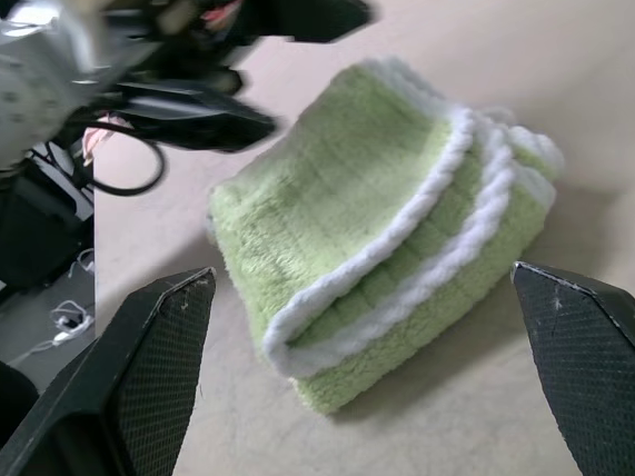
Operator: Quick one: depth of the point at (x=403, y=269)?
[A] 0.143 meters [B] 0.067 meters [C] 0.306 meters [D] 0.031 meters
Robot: [A]
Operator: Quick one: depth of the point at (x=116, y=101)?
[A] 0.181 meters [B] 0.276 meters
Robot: [A]
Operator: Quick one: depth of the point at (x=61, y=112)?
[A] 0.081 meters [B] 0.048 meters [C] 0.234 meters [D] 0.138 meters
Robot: [C]
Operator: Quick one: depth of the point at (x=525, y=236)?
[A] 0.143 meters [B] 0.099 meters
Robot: [A]
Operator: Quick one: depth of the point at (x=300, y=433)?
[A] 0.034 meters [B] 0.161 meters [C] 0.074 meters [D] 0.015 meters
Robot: [B]
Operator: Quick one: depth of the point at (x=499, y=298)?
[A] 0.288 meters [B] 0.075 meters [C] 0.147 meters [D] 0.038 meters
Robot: [C]
